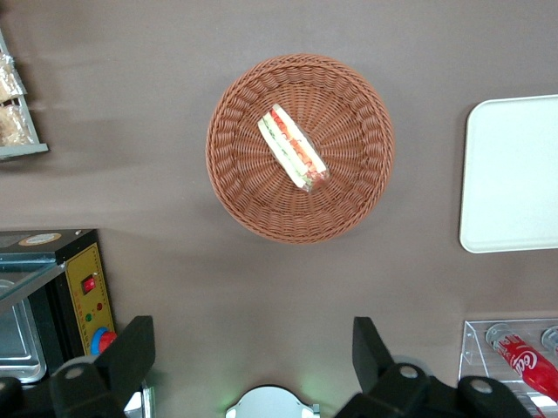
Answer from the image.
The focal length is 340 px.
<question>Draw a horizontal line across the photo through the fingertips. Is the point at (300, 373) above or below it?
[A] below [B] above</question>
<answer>[A]</answer>
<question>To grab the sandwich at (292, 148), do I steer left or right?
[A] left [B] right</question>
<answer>[B]</answer>
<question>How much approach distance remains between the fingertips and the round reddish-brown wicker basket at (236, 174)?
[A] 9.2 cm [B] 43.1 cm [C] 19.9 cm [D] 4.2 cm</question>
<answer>[B]</answer>
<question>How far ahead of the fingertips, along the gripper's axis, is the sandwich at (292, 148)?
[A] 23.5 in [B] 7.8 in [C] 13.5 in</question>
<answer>[C]</answer>
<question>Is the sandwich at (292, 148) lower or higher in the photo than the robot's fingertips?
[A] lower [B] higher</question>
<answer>[B]</answer>
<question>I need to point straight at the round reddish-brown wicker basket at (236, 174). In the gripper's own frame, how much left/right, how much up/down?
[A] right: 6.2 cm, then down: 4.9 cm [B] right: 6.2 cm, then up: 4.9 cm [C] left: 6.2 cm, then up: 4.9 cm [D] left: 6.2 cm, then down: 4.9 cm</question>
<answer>[C]</answer>
